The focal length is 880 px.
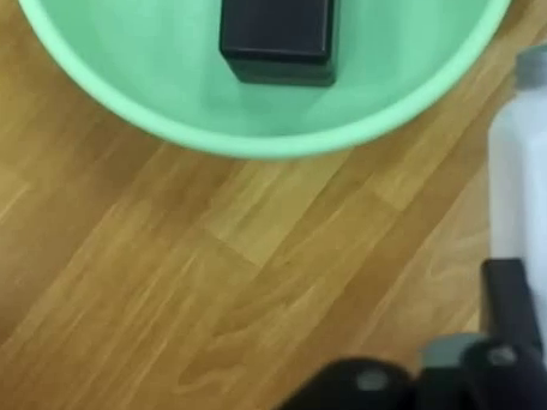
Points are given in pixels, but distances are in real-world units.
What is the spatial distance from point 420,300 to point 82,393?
0.119m

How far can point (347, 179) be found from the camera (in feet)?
1.029

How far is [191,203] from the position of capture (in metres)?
0.320

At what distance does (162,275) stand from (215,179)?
3.8 cm

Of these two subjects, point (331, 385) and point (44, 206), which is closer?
point (331, 385)

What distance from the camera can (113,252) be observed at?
0.321 metres

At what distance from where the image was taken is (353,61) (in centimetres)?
31.6

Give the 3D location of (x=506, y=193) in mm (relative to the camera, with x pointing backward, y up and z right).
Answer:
(-158, 2, 43)

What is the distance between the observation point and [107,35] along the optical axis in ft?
1.034

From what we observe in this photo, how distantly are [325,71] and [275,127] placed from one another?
34 mm

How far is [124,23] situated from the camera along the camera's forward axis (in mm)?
322

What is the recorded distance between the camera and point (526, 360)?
0.401ft

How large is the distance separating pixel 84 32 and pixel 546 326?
7.77 inches

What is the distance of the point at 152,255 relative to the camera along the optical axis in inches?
12.57

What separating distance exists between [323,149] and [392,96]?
0.193 ft

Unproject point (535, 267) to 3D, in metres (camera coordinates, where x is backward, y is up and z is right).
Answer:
(-0.150, -0.011, 0.046)

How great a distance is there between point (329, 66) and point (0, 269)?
133 mm

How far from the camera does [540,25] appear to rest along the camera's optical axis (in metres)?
0.310

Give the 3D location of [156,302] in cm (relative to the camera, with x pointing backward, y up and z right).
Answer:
(-31.7, -3.4, -3.9)

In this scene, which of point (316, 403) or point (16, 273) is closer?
point (316, 403)
